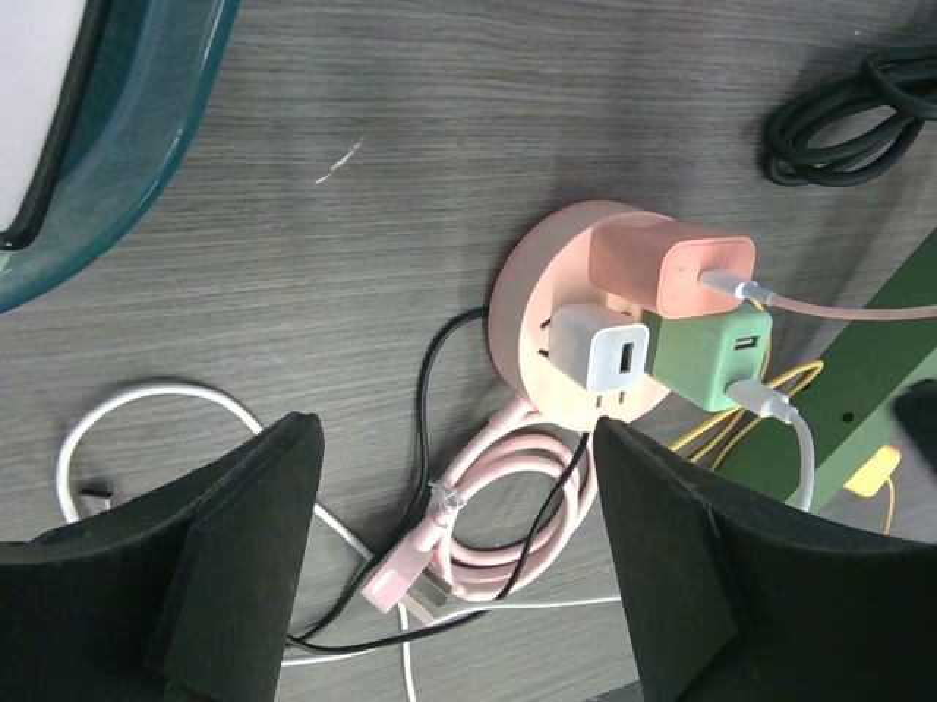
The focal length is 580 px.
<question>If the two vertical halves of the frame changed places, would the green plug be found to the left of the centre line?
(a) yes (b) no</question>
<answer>(a) yes</answer>
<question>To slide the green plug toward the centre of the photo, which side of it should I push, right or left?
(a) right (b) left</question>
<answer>(a) right</answer>
